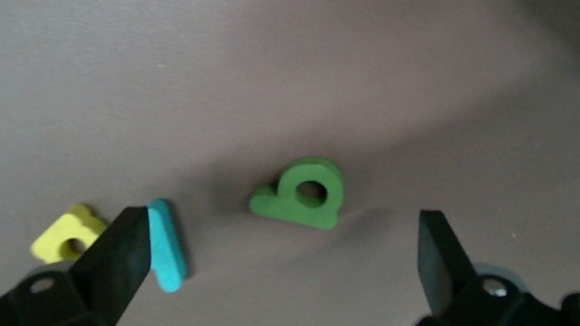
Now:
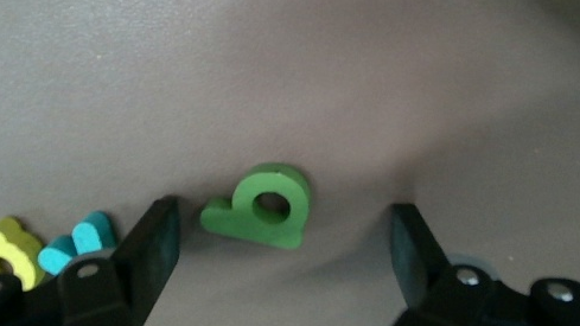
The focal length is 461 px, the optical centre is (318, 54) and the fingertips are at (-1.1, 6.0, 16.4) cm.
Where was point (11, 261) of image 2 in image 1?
[84, 241]
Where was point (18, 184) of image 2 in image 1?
[88, 176]
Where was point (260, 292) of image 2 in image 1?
[301, 266]
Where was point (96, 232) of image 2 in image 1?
[159, 217]
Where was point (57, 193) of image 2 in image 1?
[122, 183]
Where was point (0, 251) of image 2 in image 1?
[75, 233]
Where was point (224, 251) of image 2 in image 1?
[272, 232]
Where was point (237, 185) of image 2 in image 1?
[282, 175]
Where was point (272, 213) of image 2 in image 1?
[311, 199]
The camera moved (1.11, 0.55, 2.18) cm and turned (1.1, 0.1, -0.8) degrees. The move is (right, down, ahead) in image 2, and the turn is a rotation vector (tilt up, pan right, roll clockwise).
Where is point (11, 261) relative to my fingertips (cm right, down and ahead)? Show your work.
Match in image 1: (84, 241)
Lens distortion: small
Corrected for the turn = (84, 241) rotated by (-1.1, -0.1, 0.8) degrees = (78, 248)
Parallax in x = 78 - 11 = 67 px
Pixels from centre = 78 - 318 = -240 px
Depth = (focal length * move right - pixels from centre * move ahead) / parallax = (461 * 1.11 - (-240) * 2.18) / 67 = (511.71 - (-523.2)) / 67 = 1034.91 / 67 = 15.4 cm
Right of the camera: about -10.4 cm
Down from the camera: about 7.1 cm
From the fingertips = (right, down, depth) - fingertips = (-10.4, 7.1, 15.4) - (-1.1, 6.0, 16.4) = (-9.3, 1.1, -1.0) cm
If I closed now, would that point be between the fingertips? no
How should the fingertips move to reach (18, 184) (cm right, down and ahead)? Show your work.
Match in image 1: (88, 176)
Lens distortion: small
Corrected for the turn = (88, 176) rotated by (-1.1, -0.1, 0.8) degrees = (84, 182)
Parallax in x = 84 - 18 = 66 px
Pixels from centre = 84 - 318 = -234 px
Depth = (focal length * move right - pixels from centre * move ahead) / parallax = (461 * 1.11 - (-234) * 2.18) / 66 = (511.71 - (-510.12)) / 66 = 1021.83 / 66 = 15.5 cm
Right of the camera = (x - centre x) * depth / focal length = (18 - 318) * 15.5 / 461 = -10.1 cm
Down from the camera = (y - centre y) * depth / focal length = (184 - 54) * 15.5 / 461 = 4.4 cm
From the fingertips = (right, down, depth) - fingertips = (-10.1, 4.4, 15.5) - (-1.1, 6.0, 16.4) = (-9.0, -1.6, -0.9) cm
If I closed now, would that point be between the fingertips? no
